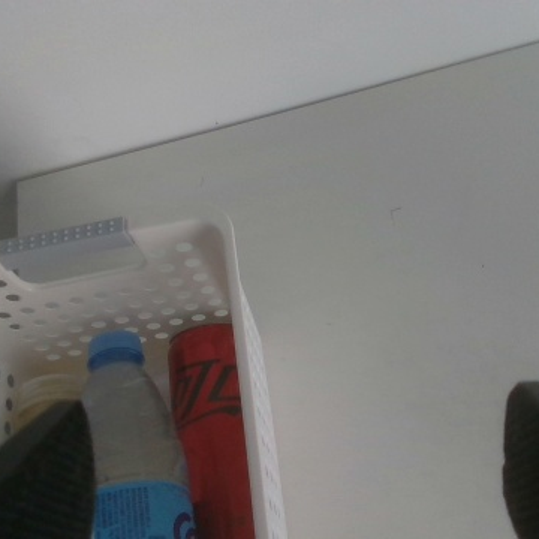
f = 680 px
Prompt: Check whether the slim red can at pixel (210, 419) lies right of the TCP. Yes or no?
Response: No

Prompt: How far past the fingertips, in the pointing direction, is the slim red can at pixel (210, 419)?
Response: 22 cm

